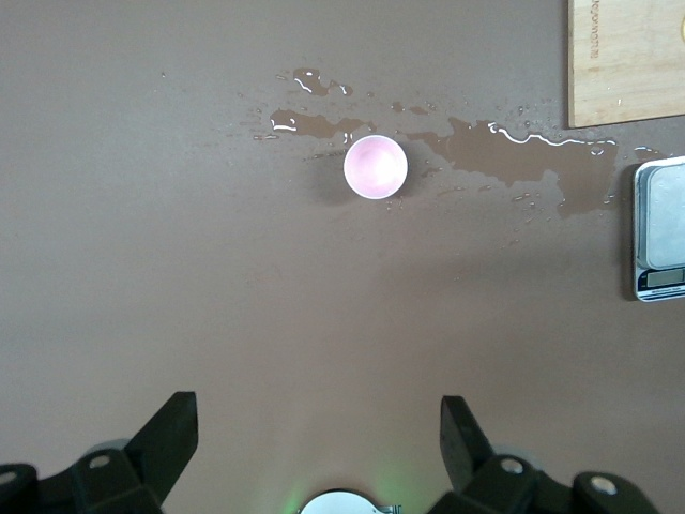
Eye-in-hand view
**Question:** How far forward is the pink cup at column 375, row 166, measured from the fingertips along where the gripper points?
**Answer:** 38 centimeters or so.

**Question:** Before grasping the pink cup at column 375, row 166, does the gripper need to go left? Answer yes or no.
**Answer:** no

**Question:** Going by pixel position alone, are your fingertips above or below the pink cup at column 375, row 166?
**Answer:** The fingertips appear below the pink cup at column 375, row 166 in the photo.

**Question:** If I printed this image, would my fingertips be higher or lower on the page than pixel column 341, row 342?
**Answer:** The fingertips are lower in the image.

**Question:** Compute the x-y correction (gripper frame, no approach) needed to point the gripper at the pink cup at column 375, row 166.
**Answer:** It's 5 centimeters to the right and 15 centimeters up in the gripper's frame.

